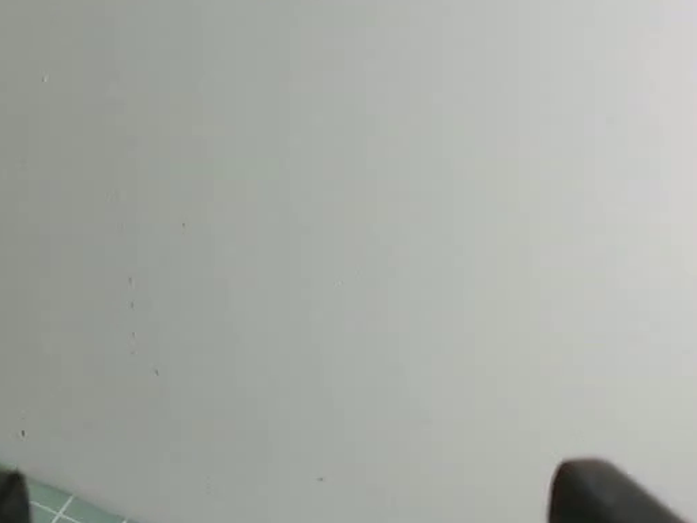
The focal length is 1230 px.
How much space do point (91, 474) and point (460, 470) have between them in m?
0.298

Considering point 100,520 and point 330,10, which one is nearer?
point 330,10

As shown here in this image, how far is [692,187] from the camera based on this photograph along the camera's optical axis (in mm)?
819

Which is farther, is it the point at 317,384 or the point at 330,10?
the point at 317,384

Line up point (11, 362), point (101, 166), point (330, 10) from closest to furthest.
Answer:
point (330, 10), point (101, 166), point (11, 362)

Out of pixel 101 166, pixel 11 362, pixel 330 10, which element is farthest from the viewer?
pixel 11 362

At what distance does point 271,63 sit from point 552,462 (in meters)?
0.349

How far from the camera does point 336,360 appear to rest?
0.910m

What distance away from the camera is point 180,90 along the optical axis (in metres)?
0.856

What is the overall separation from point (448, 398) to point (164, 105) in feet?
0.963

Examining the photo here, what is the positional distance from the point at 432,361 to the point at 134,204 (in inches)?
9.62

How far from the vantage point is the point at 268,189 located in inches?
34.26

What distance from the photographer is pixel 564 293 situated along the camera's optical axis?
86.0 centimetres

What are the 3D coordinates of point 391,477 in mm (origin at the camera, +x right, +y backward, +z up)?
(32, -936, -162)

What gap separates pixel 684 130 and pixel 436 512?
1.104ft

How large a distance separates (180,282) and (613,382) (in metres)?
0.316

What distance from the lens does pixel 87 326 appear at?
36.99 inches

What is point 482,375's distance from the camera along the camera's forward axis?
0.892 meters

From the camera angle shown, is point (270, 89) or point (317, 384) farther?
point (317, 384)

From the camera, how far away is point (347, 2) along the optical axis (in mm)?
815

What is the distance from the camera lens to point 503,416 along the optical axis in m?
0.901

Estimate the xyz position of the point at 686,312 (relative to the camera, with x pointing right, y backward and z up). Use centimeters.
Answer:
(22.4, -85.0, -3.4)

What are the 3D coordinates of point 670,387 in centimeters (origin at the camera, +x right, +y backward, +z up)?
(21.8, -87.0, -8.6)
